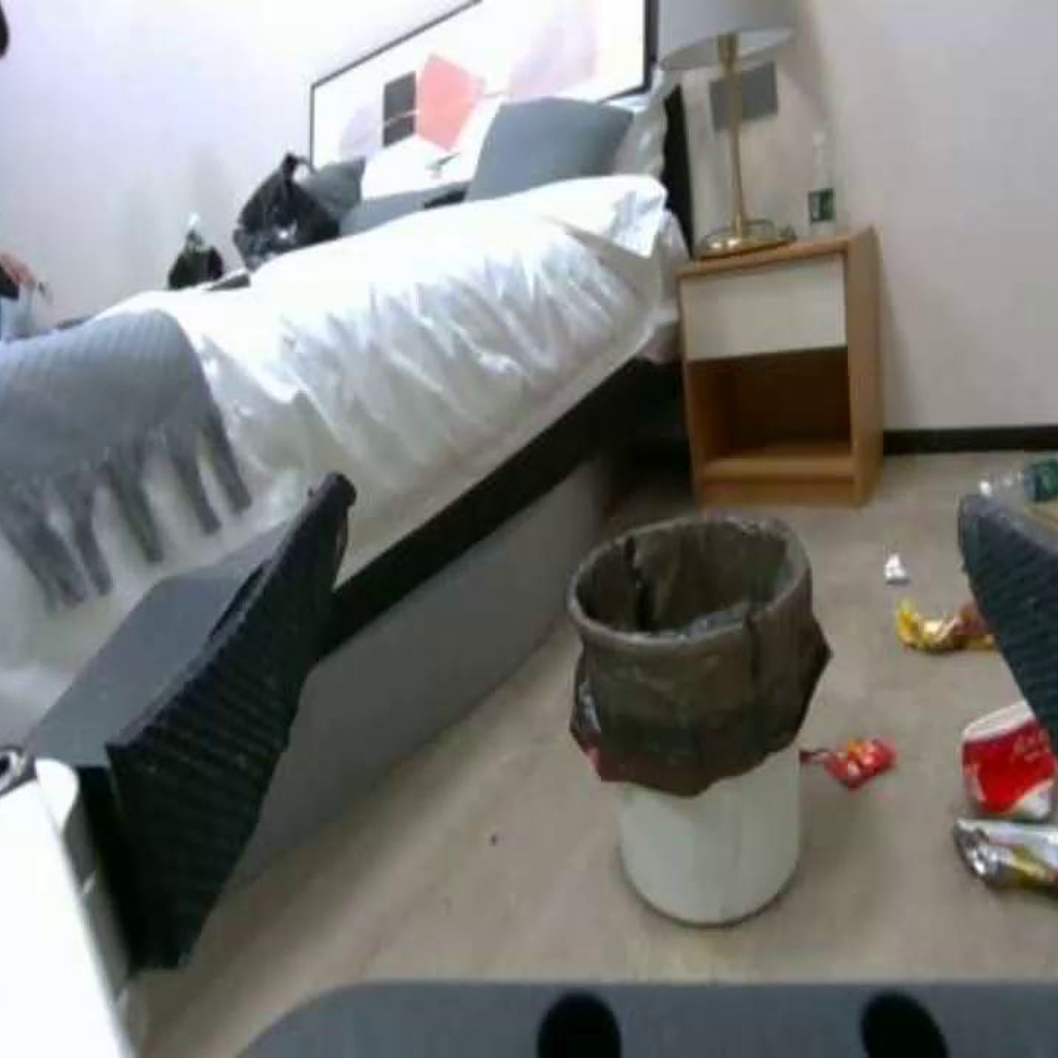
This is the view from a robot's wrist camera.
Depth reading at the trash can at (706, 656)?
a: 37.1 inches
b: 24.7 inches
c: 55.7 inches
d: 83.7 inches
b: 24.7 inches

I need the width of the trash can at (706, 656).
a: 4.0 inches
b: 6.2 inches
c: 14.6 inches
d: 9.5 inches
d: 9.5 inches

